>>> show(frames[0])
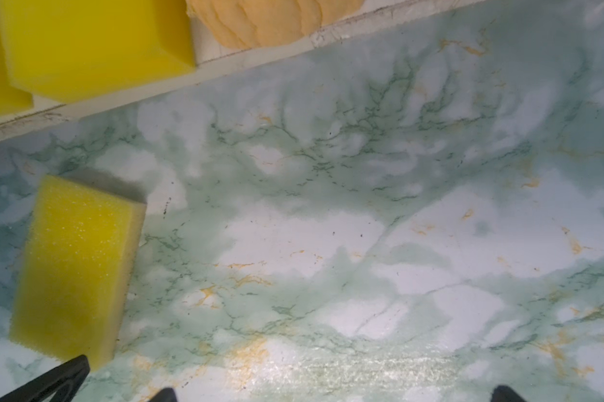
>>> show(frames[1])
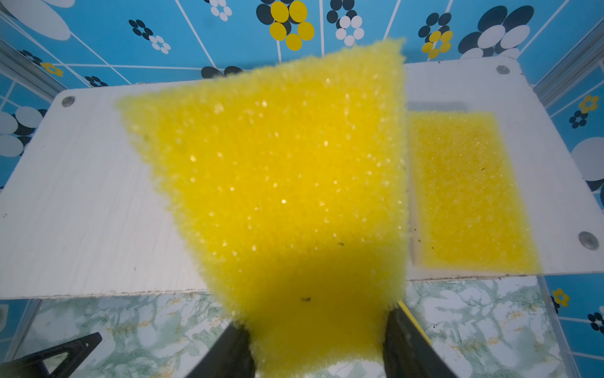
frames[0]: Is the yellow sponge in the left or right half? left
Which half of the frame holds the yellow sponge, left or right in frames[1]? right
